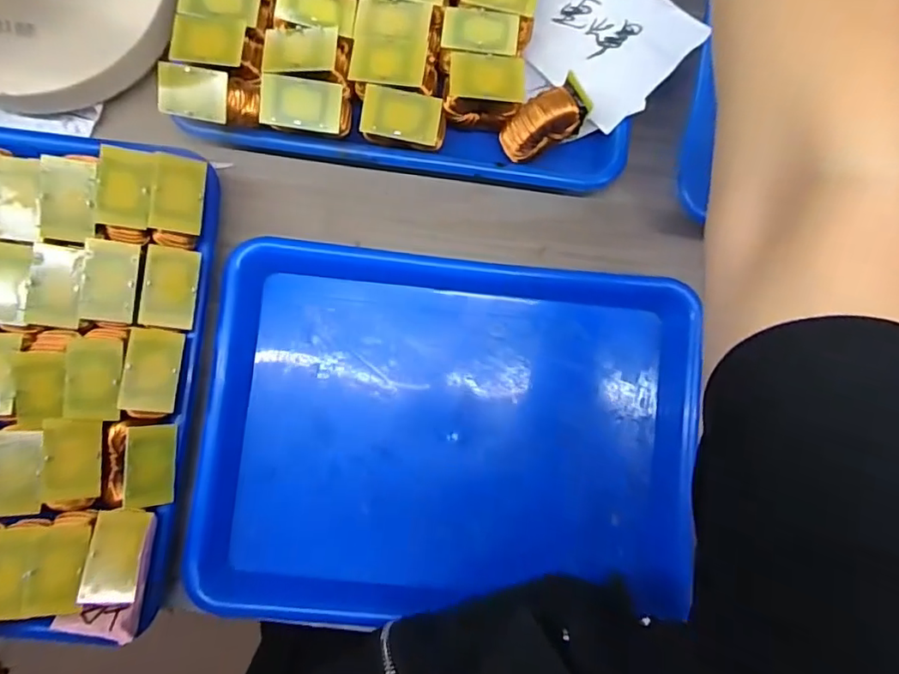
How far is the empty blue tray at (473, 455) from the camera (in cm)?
37.6
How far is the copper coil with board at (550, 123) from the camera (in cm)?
37.3
